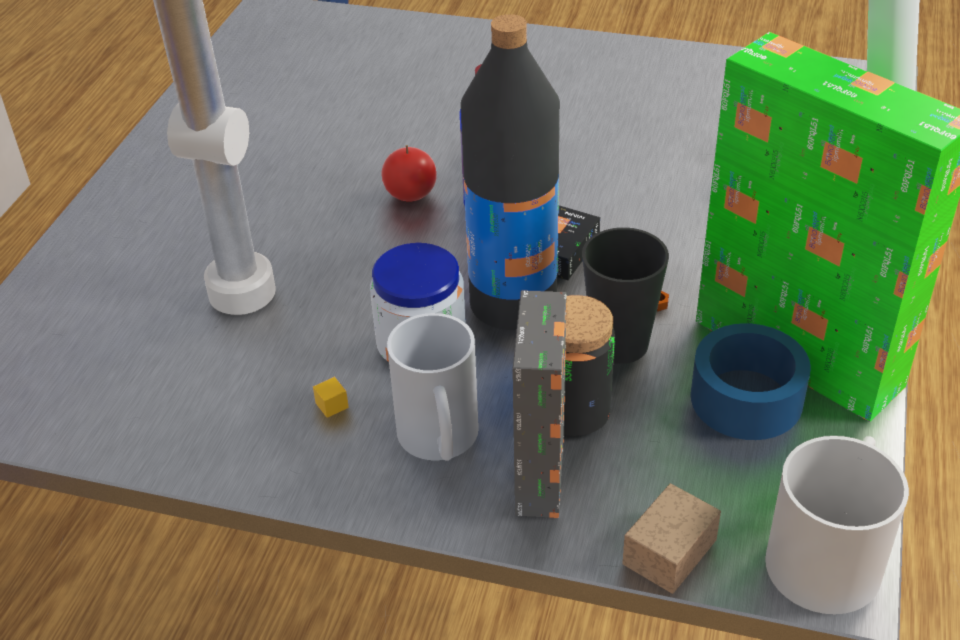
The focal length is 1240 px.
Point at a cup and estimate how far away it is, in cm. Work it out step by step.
Location: (626, 296)
Opposite edges: (625, 227), (625, 363)
Span in pixels = 363 - 227 = 136 px
Real span ~ 12.9 cm
Distance from the camera = focal length * real span / span in pixels = 1240 * 12.9 / 136 = 117.6 cm
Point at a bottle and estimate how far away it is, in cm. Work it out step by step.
Location: (510, 176)
Opposite edges: (464, 172), (558, 172)
Span in pixels = 558 - 464 = 94 px
Real span ~ 8.5 cm
Distance from the camera = focal length * real span / span in pixels = 1240 * 8.5 / 94 = 112.1 cm
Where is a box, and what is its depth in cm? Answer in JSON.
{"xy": [539, 402], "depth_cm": 95.6}
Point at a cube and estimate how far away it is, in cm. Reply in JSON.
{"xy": [330, 397], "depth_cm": 113.0}
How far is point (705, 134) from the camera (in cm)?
146.5
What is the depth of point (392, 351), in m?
1.067
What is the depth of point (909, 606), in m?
1.923
